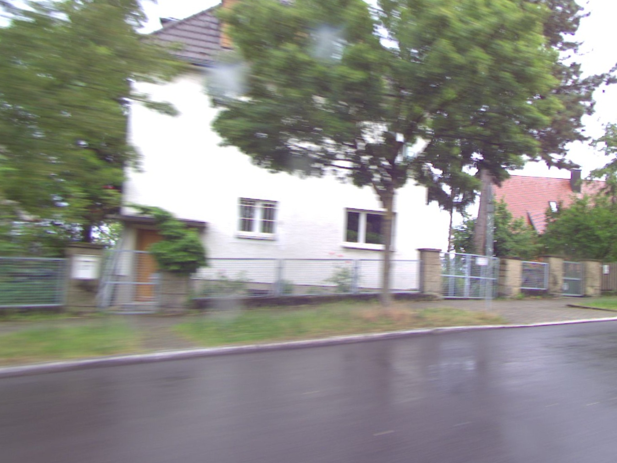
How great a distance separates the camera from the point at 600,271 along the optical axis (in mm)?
15943

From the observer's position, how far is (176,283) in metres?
10.8

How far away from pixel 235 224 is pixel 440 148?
681cm

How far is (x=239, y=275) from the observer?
1446 cm

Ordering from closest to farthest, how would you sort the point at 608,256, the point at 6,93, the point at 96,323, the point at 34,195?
1. the point at 6,93
2. the point at 96,323
3. the point at 34,195
4. the point at 608,256

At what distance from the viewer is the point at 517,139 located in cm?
936

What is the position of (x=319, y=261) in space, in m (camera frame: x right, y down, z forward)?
(0.40, 0.94, 14.80)

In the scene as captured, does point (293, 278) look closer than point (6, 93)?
No

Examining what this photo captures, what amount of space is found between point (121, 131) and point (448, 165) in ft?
23.6

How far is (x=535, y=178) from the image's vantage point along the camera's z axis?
3514 cm

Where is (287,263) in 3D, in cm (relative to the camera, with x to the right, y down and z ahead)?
(-64, 99, 1465)

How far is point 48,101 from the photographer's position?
715 cm

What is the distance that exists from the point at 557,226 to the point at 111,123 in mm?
16437

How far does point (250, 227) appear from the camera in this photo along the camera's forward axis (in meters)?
14.6

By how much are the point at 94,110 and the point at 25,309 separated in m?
4.43

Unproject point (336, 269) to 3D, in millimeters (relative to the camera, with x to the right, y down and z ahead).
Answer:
(943, 1198, 14841)

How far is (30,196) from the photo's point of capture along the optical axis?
13.8m

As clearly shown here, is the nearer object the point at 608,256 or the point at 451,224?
the point at 608,256

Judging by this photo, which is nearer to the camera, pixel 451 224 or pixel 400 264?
pixel 400 264

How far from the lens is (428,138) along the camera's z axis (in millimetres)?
9359

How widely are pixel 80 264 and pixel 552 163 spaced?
1633 centimetres

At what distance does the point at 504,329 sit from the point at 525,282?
9.09 meters

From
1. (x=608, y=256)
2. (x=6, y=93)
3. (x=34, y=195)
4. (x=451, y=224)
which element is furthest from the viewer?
(x=451, y=224)
